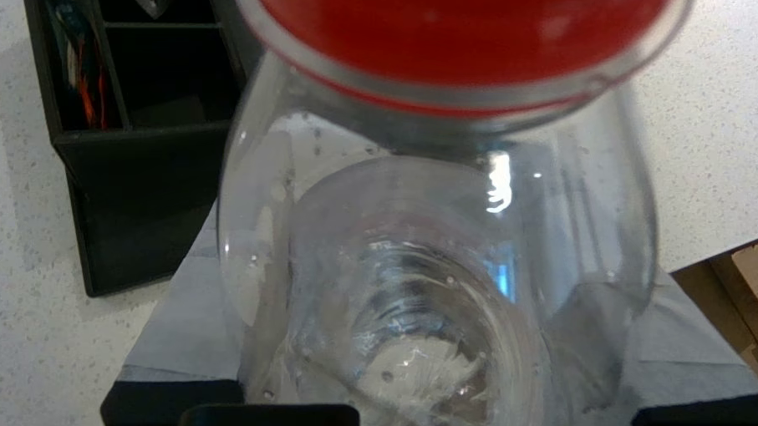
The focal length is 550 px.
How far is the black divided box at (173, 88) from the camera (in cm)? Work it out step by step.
True size ≈ 12.6 cm
Edges: (45, 112), (247, 75)
Size in pixels = √((247 − 45)² + (112 − 75)²) = 205 px
Depth = focal length × true size ÷ size in pixels = 550 × 12.6 ÷ 205 = 33.8 cm
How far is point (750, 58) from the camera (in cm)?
58.6
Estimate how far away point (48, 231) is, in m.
0.366
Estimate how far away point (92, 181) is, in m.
0.341
